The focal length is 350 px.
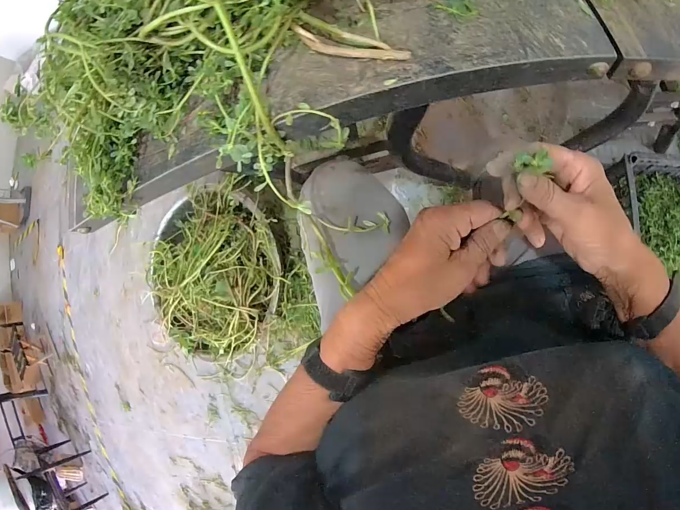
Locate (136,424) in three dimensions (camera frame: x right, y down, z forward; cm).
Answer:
(-104.3, 84.6, 139.1)

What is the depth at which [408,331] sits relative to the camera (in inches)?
12.69

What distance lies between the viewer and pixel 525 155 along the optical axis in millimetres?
207

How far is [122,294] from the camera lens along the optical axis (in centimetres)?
141.5

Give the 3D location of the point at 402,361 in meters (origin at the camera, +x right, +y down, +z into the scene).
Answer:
(0.053, 0.091, 0.286)

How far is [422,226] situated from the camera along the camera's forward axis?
9.51 inches

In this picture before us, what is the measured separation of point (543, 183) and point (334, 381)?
220mm

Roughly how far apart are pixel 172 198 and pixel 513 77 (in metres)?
1.370

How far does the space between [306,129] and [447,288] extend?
19.0 cm

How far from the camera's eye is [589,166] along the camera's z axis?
0.195 m

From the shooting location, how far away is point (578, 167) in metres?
0.200

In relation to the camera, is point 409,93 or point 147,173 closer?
point 409,93

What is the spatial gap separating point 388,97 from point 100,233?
1.718 m

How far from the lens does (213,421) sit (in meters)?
1.191

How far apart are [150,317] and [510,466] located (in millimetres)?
1482

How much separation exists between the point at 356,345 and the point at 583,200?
7.79 inches

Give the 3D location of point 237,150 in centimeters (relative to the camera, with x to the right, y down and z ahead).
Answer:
(-9.1, -9.3, 29.1)

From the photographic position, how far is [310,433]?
26.7 centimetres

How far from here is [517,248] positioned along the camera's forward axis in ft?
1.277
